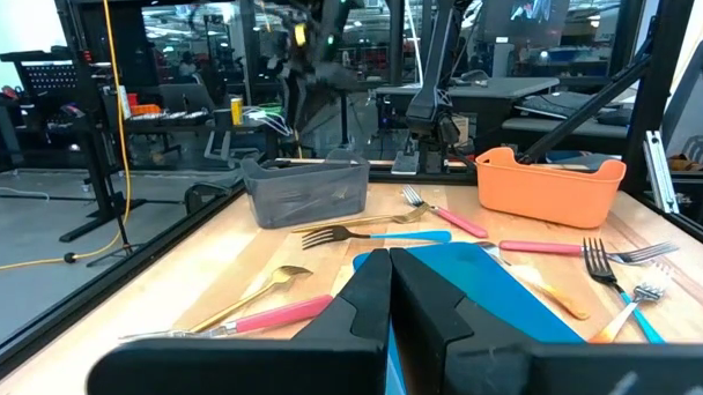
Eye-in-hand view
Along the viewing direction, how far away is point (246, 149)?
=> The depth is 3.14 m.
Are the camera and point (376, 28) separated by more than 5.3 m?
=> no
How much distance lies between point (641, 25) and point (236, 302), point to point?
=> The distance is about 3.87 m.
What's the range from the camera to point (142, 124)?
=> 2.08 m from the camera.
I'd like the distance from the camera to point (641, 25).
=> It's 2.99 m away.
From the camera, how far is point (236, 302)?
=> Its depth is about 0.40 m.
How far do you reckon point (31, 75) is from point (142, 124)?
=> ~0.71 m
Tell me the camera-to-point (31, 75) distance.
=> Close to 2.10 m.
